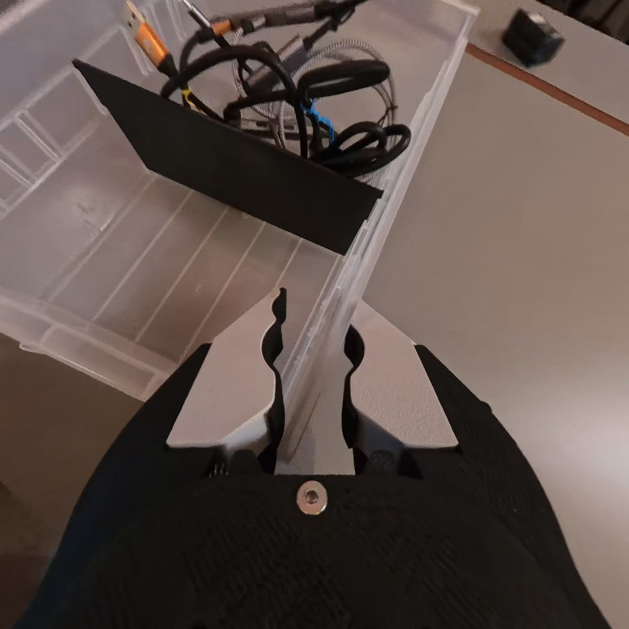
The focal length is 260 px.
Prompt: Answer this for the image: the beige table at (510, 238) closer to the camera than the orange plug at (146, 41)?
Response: No

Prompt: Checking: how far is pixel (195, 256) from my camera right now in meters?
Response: Roughly 0.211 meters.

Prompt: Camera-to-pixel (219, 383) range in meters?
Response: Maybe 0.079 meters.

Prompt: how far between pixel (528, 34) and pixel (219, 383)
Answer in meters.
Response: That's roughly 0.504 meters.

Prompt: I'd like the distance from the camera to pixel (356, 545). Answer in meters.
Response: The depth is 0.044 meters.

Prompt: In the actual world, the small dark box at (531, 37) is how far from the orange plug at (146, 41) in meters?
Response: Somewhere around 0.416 meters.

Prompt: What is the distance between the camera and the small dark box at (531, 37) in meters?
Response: 0.309 meters.

